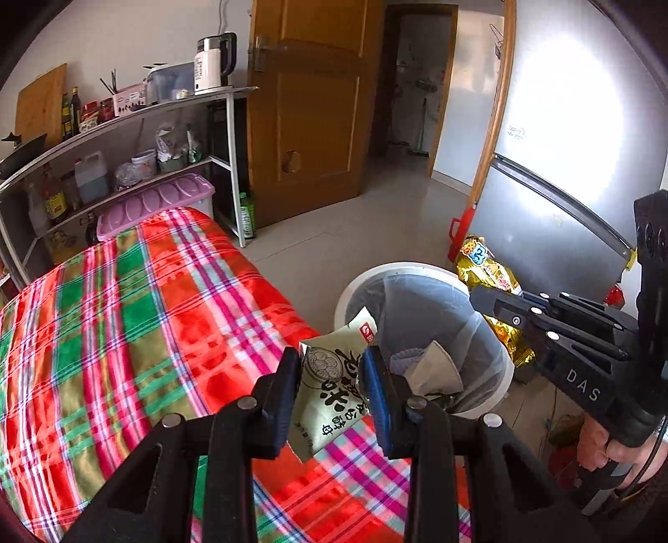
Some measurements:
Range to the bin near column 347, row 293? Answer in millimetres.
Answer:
319 mm
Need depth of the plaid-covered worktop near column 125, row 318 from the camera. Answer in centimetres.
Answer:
20.6 cm
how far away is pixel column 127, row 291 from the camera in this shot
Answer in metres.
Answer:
0.232 m
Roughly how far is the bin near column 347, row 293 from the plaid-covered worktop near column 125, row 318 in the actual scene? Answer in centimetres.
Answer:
26.3 cm
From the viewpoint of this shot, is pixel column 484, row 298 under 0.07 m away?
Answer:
nope
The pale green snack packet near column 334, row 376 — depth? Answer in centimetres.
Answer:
10.6 cm
